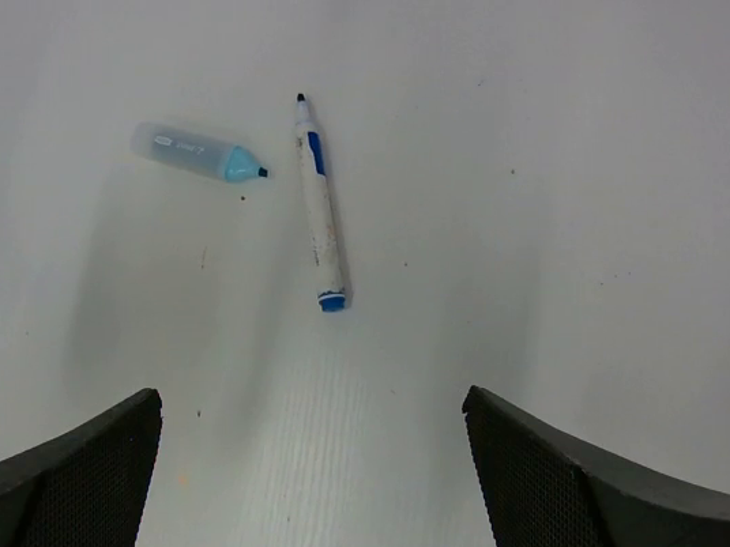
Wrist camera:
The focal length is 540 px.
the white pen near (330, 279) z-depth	30 cm
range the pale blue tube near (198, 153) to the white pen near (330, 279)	12 cm
